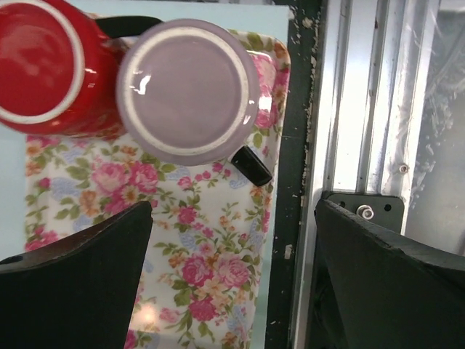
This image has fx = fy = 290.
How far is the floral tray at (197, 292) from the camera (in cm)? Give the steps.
Actual span ≈ 21.1 cm
Edges: (26, 172), (271, 200)
Span in pixels = sqrt((271 - 26)^2 + (200 - 172)^2) = 247 px
Distance = focal length * actual span / span in pixels = 290 * 21.1 / 247 = 24.8 cm
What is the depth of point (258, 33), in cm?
22.1
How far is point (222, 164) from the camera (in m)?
0.249
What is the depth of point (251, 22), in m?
0.233
